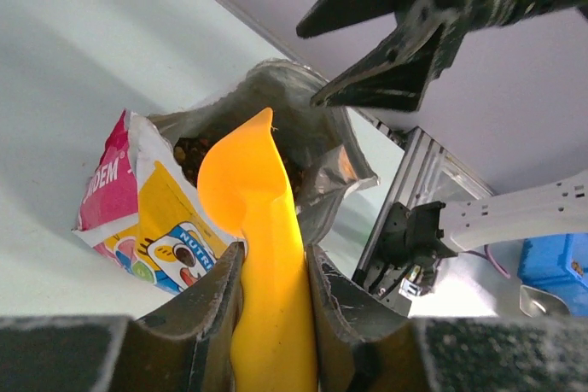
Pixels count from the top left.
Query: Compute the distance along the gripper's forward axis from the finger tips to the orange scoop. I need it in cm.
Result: About 2.2 centimeters.
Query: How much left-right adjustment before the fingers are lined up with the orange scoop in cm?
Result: Left: 1.4 centimeters.
